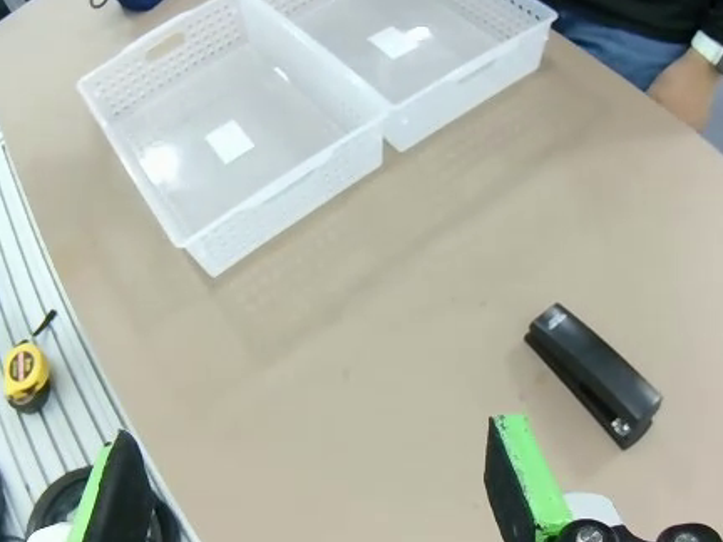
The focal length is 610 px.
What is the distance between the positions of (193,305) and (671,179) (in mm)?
461

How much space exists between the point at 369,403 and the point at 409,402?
3.1cm

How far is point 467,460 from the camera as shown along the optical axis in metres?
0.425

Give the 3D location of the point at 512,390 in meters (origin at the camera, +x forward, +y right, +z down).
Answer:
(0.447, 0.116, 0.091)

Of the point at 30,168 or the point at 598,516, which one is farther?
the point at 30,168

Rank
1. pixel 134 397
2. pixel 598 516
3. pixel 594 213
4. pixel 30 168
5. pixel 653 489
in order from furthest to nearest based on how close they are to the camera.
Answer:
pixel 30 168
pixel 594 213
pixel 134 397
pixel 653 489
pixel 598 516

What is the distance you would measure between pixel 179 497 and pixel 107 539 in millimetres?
355

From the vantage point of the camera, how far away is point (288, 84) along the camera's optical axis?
2.094 feet

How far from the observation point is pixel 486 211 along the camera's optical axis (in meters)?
0.530

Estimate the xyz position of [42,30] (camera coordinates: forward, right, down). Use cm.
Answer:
(79.2, -49.0, -37.2)

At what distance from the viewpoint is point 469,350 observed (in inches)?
18.41

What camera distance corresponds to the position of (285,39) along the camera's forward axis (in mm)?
592

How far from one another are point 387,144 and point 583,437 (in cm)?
32.7

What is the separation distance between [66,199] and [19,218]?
0.271 m

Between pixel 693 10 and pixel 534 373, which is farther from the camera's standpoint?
pixel 693 10

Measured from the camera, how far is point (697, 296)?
1.521ft

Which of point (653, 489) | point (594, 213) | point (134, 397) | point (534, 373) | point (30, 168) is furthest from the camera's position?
point (30, 168)

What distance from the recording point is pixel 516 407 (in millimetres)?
440

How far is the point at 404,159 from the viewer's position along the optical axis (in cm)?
56.9

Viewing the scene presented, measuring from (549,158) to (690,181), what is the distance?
0.143 m

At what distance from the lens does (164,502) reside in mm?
564

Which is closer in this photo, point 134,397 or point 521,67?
point 134,397

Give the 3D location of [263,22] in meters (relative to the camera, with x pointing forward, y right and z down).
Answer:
(0.615, -0.107, -0.270)
